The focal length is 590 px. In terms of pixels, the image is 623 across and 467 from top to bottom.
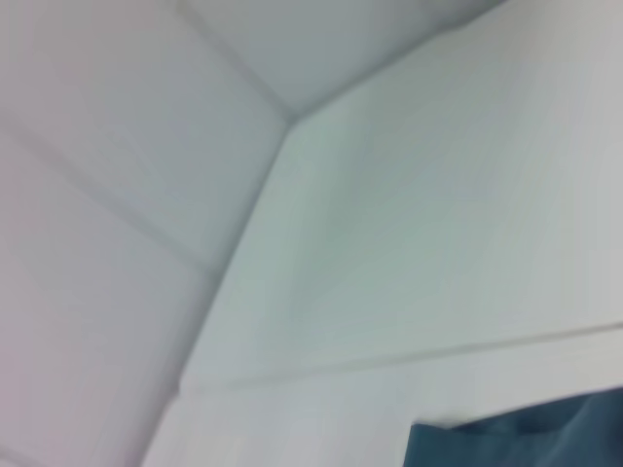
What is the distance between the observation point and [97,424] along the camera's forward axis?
90.1 centimetres

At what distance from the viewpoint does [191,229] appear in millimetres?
1050

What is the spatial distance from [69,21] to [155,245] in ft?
1.263

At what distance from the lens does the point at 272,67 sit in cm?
114.0

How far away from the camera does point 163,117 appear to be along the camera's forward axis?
1.046 m

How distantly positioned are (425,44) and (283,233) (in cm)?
38.3

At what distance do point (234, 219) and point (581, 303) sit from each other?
744 mm

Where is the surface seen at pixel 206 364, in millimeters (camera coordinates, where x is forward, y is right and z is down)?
(862, -160, 186)

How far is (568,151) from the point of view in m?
0.574

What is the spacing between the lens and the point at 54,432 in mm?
865

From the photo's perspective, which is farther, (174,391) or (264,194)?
(264,194)

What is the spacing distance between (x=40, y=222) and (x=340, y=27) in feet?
1.947

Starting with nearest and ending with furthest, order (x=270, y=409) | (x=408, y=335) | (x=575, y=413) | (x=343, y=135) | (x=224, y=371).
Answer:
(x=575, y=413)
(x=408, y=335)
(x=270, y=409)
(x=224, y=371)
(x=343, y=135)

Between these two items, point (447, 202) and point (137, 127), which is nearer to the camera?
point (447, 202)

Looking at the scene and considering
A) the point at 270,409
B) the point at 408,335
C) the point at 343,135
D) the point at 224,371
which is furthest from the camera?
the point at 343,135

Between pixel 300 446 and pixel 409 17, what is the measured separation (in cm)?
72.2

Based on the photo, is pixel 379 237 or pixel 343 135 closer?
pixel 379 237

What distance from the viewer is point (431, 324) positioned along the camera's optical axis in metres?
0.569

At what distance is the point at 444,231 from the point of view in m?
0.639

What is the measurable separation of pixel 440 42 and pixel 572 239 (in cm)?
51.8

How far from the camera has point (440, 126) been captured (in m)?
0.773

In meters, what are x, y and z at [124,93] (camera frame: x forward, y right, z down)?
(1.006, -0.326, -0.243)

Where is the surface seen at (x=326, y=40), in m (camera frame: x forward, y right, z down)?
(1.070, 0.017, -0.356)
